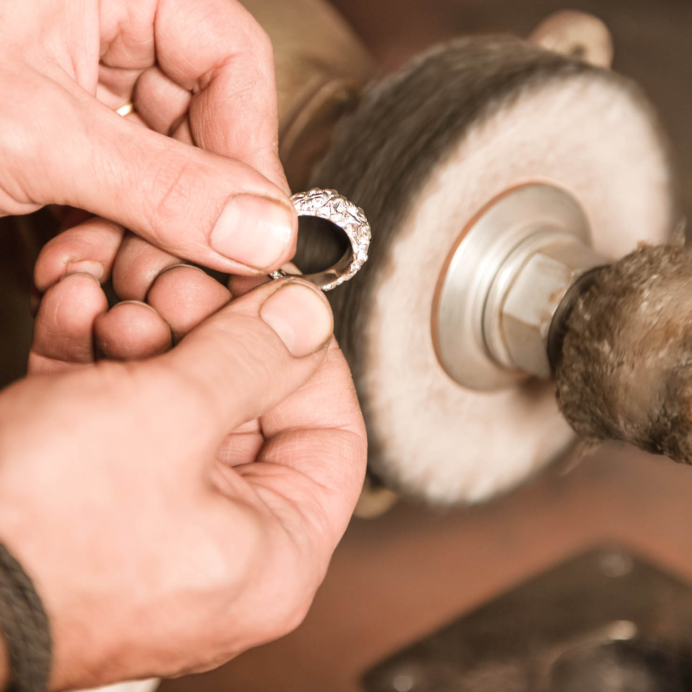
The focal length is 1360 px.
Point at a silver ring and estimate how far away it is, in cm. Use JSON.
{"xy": [347, 223], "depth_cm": 29.3}
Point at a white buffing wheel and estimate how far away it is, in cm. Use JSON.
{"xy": [425, 233], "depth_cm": 30.3}
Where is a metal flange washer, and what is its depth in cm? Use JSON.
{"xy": [510, 285], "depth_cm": 31.7}
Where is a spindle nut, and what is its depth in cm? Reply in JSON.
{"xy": [539, 298], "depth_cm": 31.4}
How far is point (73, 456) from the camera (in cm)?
23.4
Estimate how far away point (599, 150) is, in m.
0.325
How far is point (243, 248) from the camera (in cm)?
27.8
